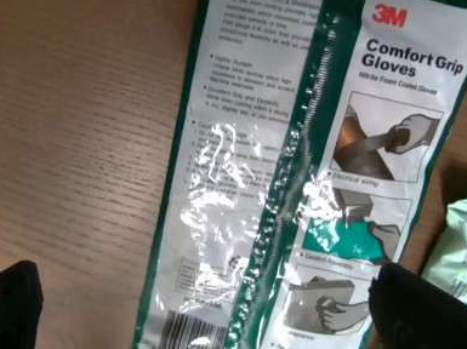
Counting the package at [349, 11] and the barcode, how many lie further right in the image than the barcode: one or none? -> One
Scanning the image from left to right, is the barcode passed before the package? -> Yes
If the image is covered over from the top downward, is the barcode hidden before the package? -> No
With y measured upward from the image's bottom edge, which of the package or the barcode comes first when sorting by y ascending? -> The barcode
